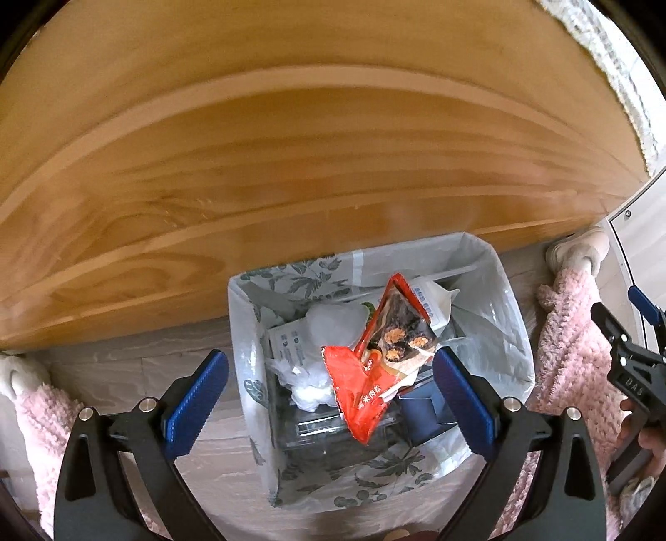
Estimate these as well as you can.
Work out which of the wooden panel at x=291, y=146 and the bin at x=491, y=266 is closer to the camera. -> The wooden panel
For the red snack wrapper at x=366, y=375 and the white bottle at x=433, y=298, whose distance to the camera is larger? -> The white bottle
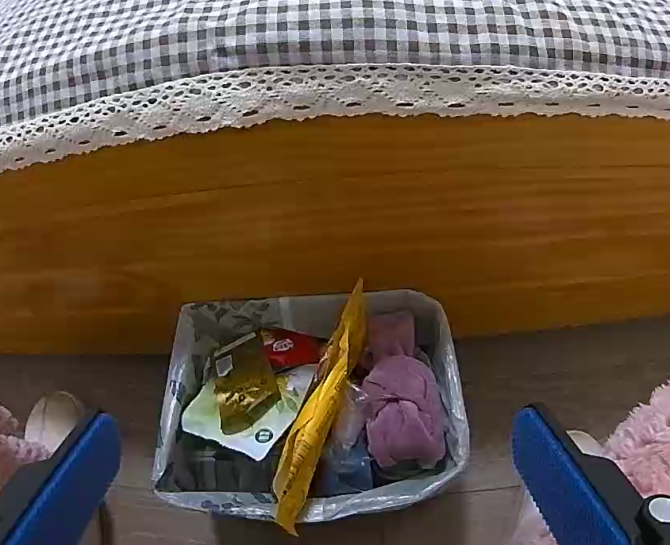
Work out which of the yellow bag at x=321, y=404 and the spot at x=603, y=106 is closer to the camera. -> The spot at x=603, y=106
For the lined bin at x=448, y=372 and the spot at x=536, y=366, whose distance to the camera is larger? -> The spot at x=536, y=366
